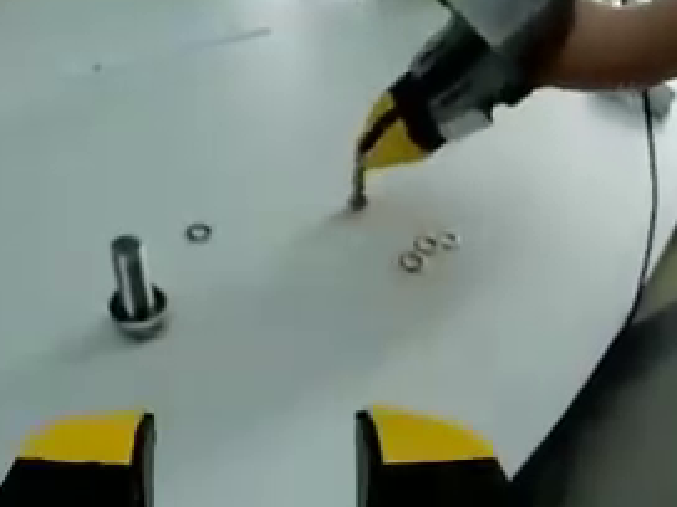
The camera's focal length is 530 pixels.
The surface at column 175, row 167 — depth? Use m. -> Around 0.437 m.
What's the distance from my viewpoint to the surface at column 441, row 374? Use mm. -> Somewhere near 325 mm.
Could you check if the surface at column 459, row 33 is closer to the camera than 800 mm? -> Yes.
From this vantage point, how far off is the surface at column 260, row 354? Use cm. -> About 31.7 cm from the camera.
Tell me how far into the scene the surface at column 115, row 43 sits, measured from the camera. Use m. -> Maybe 0.617 m.
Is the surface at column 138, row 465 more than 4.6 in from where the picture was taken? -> No.
